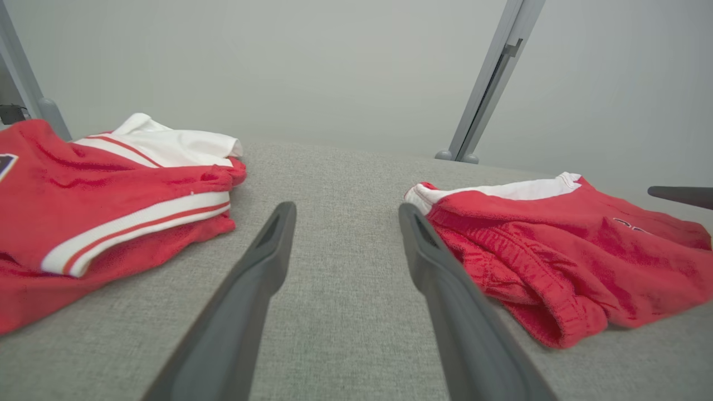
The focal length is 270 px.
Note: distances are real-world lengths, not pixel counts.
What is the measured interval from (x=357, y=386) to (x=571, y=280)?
0.14 metres

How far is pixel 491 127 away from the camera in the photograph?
0.62m

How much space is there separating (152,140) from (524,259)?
284 millimetres

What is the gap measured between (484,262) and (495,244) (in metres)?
0.02

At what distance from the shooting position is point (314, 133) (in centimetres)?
63.2

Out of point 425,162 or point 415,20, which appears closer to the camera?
point 425,162

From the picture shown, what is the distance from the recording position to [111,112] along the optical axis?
60.7 cm

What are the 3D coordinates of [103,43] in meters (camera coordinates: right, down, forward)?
(-0.504, -0.301, 0.520)

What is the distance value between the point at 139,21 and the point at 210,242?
1.861 ft

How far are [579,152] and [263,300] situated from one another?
822mm

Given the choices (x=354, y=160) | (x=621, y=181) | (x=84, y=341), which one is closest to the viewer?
(x=84, y=341)

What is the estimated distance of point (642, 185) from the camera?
690mm

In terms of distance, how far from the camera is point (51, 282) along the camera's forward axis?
12.9 centimetres

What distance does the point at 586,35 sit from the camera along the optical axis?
0.50 metres

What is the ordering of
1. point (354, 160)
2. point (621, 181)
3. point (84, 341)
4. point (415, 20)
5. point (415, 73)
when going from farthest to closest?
point (621, 181) → point (415, 73) → point (415, 20) → point (354, 160) → point (84, 341)

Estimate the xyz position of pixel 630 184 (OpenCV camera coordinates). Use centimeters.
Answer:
(73.9, -1.9, 69.0)

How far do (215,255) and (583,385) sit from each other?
0.782 ft

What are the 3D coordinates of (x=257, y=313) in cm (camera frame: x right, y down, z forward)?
(-2.5, 3.1, 7.0)

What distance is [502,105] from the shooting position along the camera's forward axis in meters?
0.58

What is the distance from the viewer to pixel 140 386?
12.1 centimetres

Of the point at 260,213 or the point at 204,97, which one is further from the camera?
the point at 204,97

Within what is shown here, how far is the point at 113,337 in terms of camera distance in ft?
0.44

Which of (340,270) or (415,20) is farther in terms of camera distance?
(415,20)
